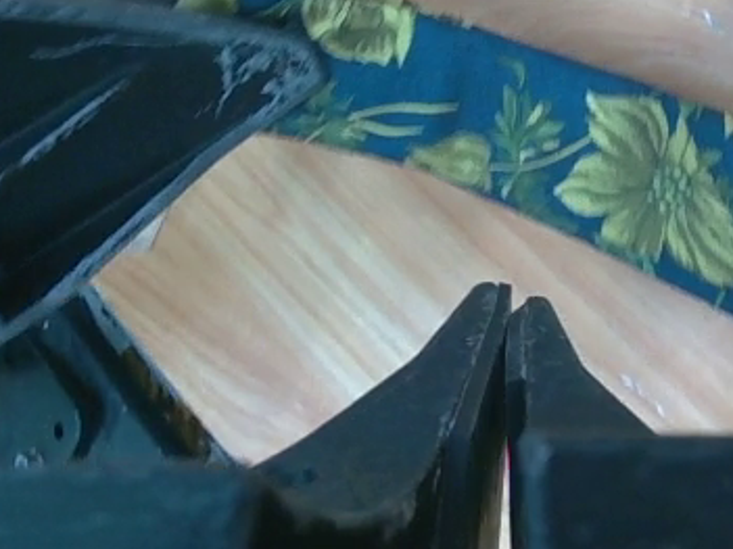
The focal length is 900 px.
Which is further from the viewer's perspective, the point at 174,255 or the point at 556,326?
the point at 174,255

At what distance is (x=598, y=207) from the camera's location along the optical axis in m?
0.199

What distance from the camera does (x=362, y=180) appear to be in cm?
25.9

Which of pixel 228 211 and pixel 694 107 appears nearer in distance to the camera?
pixel 694 107

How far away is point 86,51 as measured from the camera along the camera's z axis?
17.1cm

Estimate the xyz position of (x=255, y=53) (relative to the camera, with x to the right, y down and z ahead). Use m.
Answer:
(-0.022, -0.045, 0.185)

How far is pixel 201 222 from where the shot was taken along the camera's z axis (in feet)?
1.012

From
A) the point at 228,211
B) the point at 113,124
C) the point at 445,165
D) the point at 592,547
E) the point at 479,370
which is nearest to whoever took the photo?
the point at 592,547

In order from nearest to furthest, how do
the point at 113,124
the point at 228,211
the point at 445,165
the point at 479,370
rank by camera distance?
1. the point at 479,370
2. the point at 113,124
3. the point at 445,165
4. the point at 228,211

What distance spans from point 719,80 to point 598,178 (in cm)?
3.5

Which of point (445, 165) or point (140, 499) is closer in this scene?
point (140, 499)

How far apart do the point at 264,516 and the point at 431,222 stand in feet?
0.679

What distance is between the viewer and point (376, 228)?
0.845 ft

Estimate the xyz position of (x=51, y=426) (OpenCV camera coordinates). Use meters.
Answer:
(-0.113, 0.055, 0.366)

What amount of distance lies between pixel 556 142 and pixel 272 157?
11.0cm

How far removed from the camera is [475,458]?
88 mm

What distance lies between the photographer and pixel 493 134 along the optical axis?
0.204 meters

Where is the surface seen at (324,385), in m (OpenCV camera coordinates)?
(-0.011, 0.033, 0.279)

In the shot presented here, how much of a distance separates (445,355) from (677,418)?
11.4cm

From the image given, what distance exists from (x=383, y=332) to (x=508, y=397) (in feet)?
0.535

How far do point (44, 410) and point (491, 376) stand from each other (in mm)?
297

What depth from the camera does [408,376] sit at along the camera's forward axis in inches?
4.14

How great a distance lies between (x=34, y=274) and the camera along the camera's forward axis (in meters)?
0.182
